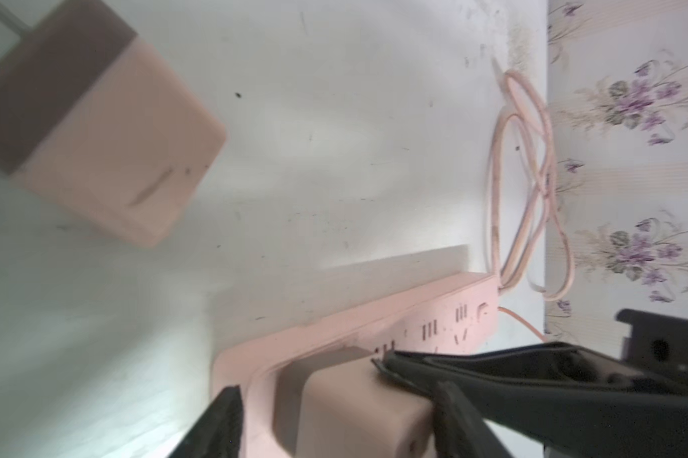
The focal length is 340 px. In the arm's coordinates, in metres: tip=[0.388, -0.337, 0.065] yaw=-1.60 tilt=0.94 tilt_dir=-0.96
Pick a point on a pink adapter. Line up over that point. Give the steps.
Pink adapter: pixel (354, 435)
Spot straight below the gripper: (334, 399)
Gap right in the picture ≈ -0.003 m
Gap up in the picture ≈ -0.004 m
Picture right, in the arm's axes = (cos(yaw), sin(yaw)) = (cos(-1.60), sin(-1.60)) = (-0.029, -1.000)
Picture up, in the arm's axes = (-sin(yaw), cos(yaw)) = (1.000, -0.029)
Move = gap right · picture right + gap up · picture up = -0.003 · (-0.029, -1.000) + (-0.004) · (1.000, -0.029) = (-0.004, 0.003) m
Target = tip + move = (0.388, -0.337) + (-0.004, 0.003) = (0.384, -0.334) m
Distance to move = √((-0.004)² + 0.003²) = 0.005 m
Lined up already (within 0.02 m)? 0.005 < 0.02, so yes
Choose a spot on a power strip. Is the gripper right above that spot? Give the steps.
Power strip: pixel (411, 321)
Spot straight below the gripper: (334, 399)
Gap right in the picture ≈ 0.078 m
Gap up in the picture ≈ 0.001 m
Picture right, in the arm's axes = (cos(yaw), sin(yaw)) = (cos(-1.60), sin(-1.60)) = (-0.029, -1.000)
Picture up, in the arm's axes = (-sin(yaw), cos(yaw)) = (1.000, -0.029)
Move = gap right · picture right + gap up · picture up = 0.078 · (-0.029, -1.000) + 0.001 · (1.000, -0.029) = (-0.001, -0.078) m
Target = tip + move = (0.388, -0.337) + (-0.001, -0.078) = (0.387, -0.415) m
Distance to move = √((-0.001)² + (-0.078)²) = 0.078 m
Lined up (within 0.02 m)? 0.078 ≥ 0.02, so no
